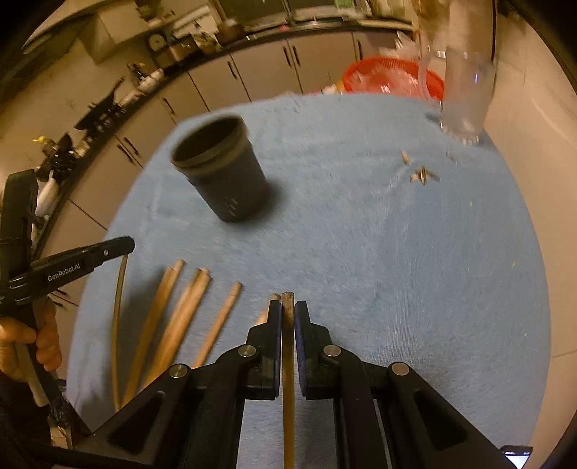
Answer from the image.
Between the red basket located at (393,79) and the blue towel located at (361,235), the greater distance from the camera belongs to the red basket.
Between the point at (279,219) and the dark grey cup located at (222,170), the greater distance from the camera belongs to the point at (279,219).
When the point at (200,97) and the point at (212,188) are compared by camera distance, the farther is the point at (200,97).
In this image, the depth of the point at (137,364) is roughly 19.4 centimetres.
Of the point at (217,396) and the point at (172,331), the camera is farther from the point at (172,331).
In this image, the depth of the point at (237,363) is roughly 6.8 centimetres.
